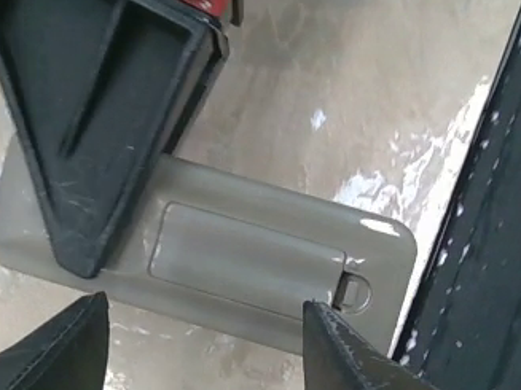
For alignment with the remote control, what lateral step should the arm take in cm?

right: 1.0 centimetres

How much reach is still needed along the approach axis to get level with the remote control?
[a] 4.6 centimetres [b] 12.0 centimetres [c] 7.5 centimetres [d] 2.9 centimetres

d

